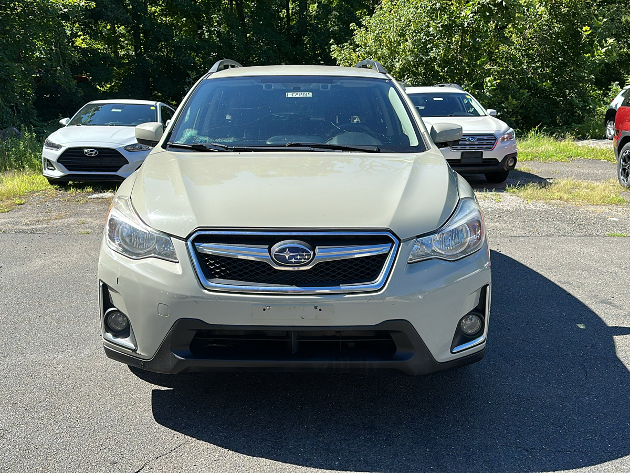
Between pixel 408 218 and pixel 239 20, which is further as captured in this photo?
pixel 239 20

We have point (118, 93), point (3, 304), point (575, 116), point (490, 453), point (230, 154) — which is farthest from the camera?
point (118, 93)

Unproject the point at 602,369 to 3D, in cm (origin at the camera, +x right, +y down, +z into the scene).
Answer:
(169, 78, 400)

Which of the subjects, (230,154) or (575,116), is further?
(575,116)

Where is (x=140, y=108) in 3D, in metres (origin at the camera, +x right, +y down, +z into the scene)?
(-3.33, -2.44, 12.67)

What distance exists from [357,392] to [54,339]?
2.06 m

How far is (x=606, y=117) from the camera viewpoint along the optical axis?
19.7 meters

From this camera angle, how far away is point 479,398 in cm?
359

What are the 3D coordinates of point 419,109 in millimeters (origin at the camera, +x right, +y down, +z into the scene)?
(1998, -2424, 12903)

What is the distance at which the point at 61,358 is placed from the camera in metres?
4.03

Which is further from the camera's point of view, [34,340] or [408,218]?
[34,340]

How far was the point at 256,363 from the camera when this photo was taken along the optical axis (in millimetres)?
3022

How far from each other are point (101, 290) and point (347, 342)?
1.23 metres

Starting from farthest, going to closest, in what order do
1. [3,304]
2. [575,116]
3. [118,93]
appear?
[118,93] → [575,116] → [3,304]

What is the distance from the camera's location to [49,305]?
5.05 m

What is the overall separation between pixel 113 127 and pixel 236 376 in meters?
8.91

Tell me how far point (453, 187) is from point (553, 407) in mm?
1245

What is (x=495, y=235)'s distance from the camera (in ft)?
25.3

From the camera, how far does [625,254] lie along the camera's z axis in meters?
6.87

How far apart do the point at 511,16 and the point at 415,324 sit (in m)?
18.8

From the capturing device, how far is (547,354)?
4.21 meters

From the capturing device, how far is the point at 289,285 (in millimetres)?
3008

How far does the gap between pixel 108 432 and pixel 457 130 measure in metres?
3.07
